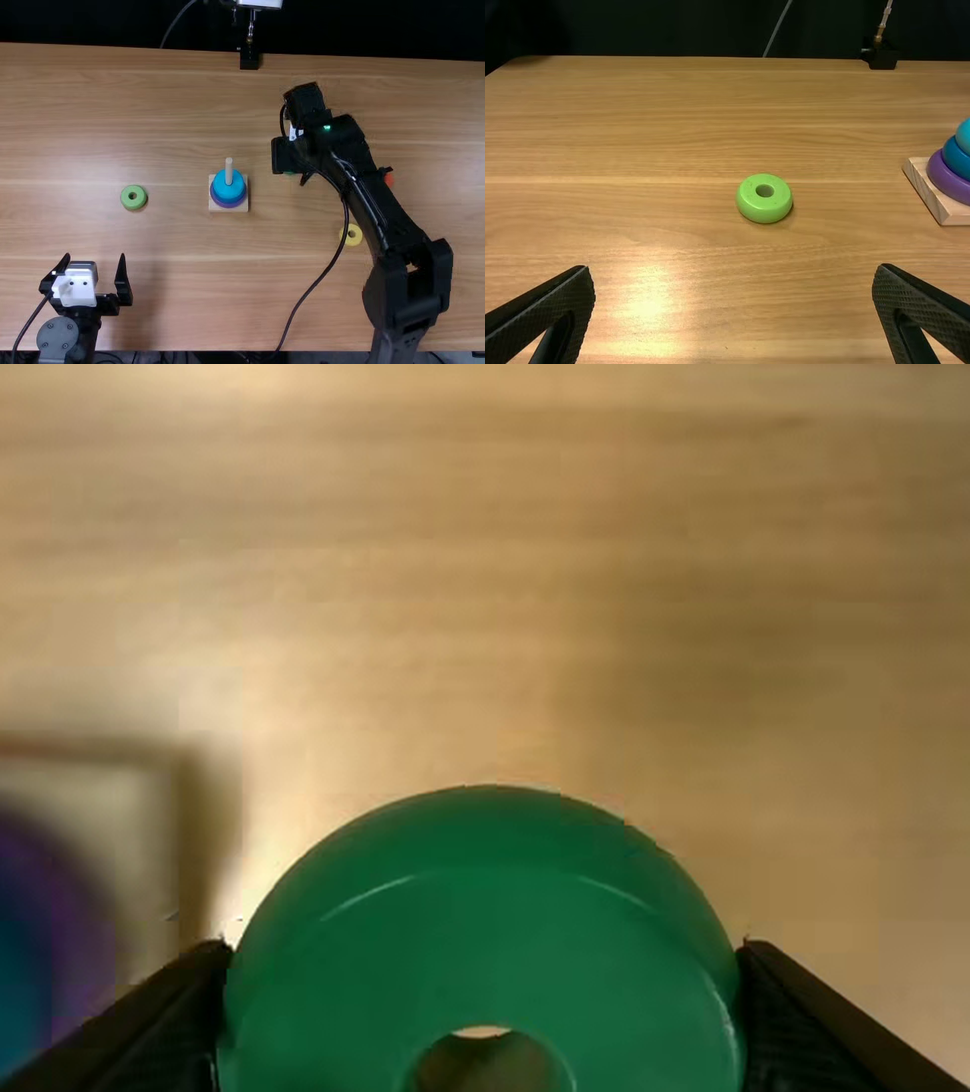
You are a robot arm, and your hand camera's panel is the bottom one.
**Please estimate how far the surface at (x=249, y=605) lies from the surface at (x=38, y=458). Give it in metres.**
0.061 metres or so.

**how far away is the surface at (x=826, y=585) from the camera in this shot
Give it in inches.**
About 6.8 inches from the camera.

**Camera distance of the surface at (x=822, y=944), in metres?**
It's about 0.188 metres away.

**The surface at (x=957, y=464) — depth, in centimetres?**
Maybe 16.5 centimetres.

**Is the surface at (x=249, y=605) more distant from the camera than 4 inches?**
Yes

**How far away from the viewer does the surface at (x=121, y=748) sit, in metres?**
The depth is 0.191 metres.

